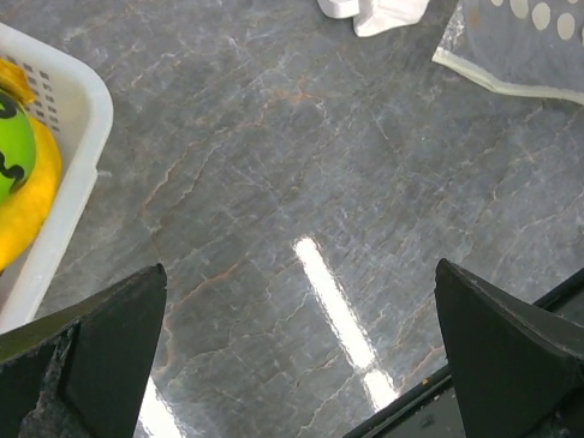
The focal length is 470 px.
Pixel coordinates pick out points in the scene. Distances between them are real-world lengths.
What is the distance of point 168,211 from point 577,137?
0.463 meters

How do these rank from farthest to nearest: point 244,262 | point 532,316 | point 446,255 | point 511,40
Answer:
point 511,40 > point 446,255 > point 244,262 > point 532,316

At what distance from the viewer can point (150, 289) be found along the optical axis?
0.136 m

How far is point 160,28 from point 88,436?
1.311 ft

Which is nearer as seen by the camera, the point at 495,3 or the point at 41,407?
the point at 41,407

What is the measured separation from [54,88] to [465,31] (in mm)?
416

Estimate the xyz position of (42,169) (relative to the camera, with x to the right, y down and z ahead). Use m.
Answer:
(-0.174, -0.034, 0.330)

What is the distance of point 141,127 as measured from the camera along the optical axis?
16.14 inches

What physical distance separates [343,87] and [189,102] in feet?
0.493

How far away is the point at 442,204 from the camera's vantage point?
47.7 centimetres

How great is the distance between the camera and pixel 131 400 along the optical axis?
122mm

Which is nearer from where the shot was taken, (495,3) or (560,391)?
(560,391)

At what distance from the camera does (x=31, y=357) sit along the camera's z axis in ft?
0.262

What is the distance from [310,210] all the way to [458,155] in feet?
0.572

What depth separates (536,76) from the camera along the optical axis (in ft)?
1.733

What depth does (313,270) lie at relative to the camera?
43.4 centimetres

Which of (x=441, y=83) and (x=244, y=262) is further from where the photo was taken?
(x=441, y=83)

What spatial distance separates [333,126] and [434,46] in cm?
15.3

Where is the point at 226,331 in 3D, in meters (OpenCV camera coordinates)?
(-0.056, 0.097, 0.408)

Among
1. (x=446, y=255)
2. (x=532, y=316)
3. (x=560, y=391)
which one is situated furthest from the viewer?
(x=446, y=255)

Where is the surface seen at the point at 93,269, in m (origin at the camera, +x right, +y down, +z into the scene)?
(-0.162, 0.041, 0.387)

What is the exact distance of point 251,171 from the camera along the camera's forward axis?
0.430 metres

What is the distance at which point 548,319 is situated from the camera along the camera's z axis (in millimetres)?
96
